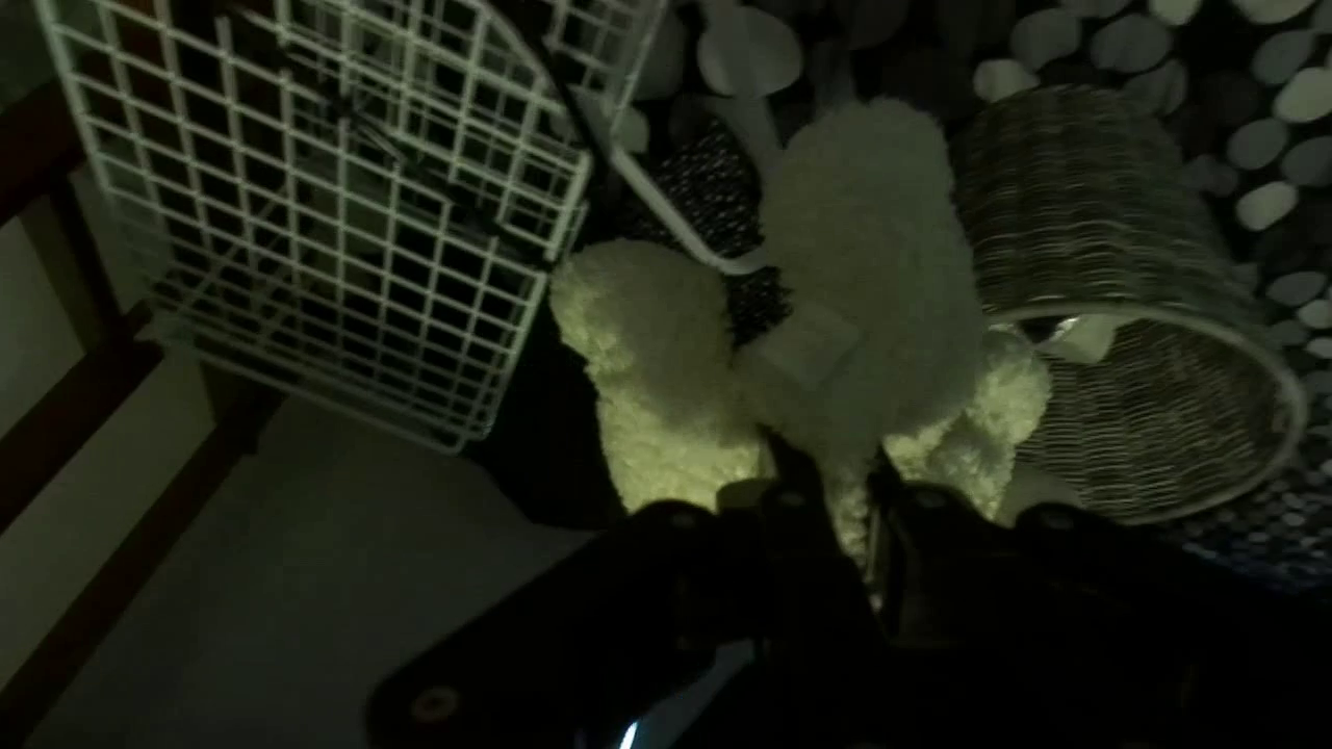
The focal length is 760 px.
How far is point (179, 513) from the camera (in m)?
1.19
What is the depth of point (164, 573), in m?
1.17
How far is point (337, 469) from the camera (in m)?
1.29
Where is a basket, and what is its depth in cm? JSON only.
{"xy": [1082, 209], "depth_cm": 51.5}
